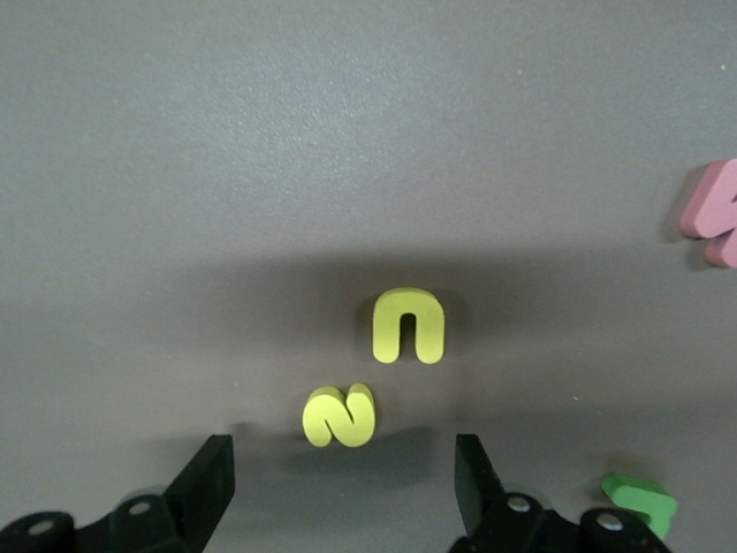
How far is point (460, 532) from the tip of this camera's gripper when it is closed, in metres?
0.05

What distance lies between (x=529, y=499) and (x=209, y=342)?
110 millimetres

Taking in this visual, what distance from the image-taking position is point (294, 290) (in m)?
0.15

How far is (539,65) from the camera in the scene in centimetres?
13.9

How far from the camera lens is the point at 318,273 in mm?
150

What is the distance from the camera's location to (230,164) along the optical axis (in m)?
0.14

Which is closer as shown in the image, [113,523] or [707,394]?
[113,523]

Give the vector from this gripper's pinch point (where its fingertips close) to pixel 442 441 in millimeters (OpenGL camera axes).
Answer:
(36, 5, 4)

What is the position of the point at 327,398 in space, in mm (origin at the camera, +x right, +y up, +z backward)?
(-15, -40, -152)

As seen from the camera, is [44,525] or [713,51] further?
[713,51]

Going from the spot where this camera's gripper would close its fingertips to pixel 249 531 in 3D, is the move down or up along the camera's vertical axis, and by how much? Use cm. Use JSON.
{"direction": "down", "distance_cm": 3.1}

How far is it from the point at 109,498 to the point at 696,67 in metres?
0.25

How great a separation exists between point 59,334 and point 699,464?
23.4 cm

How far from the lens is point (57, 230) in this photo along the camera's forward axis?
14.7 centimetres

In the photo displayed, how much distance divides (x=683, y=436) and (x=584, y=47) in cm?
13.9

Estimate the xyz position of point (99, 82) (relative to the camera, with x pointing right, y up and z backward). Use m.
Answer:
(-0.086, 0.063, -0.140)

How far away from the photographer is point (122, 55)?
139 mm

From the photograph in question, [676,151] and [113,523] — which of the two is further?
[676,151]

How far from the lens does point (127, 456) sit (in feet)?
0.53

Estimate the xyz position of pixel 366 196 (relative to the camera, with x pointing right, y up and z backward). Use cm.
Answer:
(-0.2, 2.8, -14.6)

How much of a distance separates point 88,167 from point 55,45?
0.04m

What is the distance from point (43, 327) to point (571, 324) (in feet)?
0.60

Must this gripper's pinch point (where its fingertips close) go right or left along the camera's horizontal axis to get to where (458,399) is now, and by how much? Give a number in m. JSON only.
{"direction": "right", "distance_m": 0.041}

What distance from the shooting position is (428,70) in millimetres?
140

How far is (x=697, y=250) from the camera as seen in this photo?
149 mm
